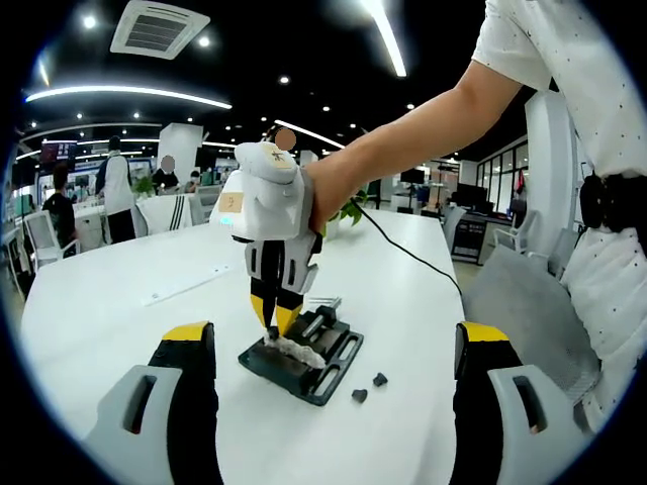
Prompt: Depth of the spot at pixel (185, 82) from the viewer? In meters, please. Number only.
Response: 2.363

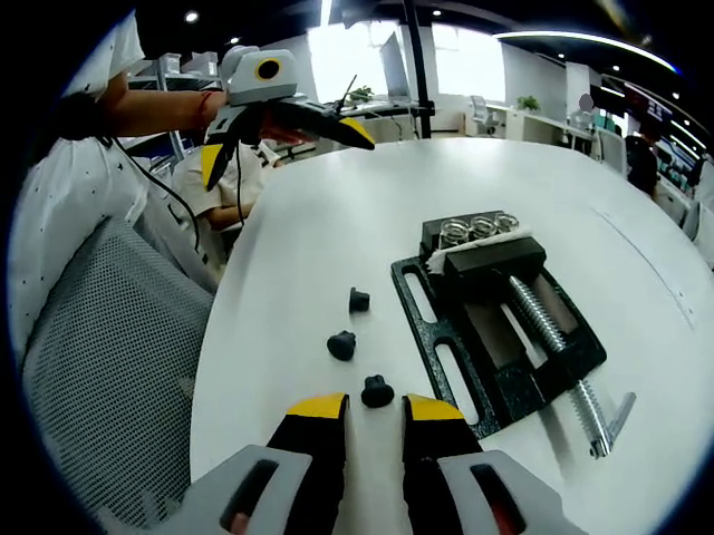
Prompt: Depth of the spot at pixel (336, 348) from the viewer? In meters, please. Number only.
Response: 0.148

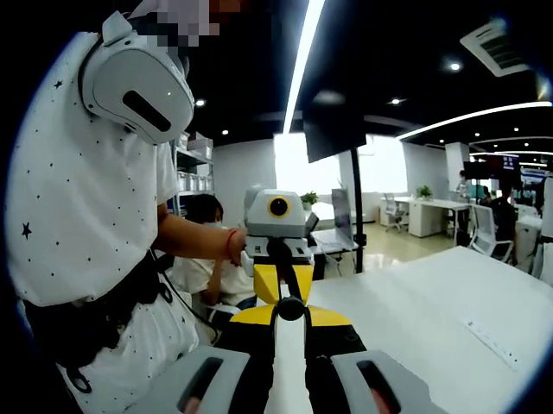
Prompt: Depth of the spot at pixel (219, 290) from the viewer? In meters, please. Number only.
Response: 0.870

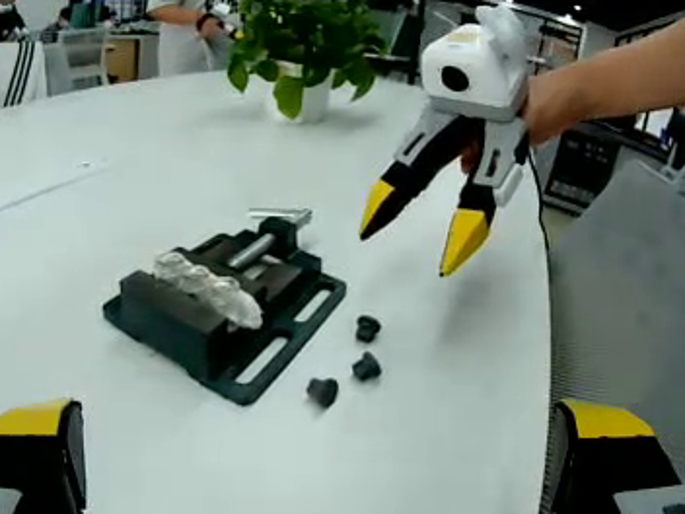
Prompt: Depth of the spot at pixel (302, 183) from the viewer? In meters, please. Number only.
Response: 0.547

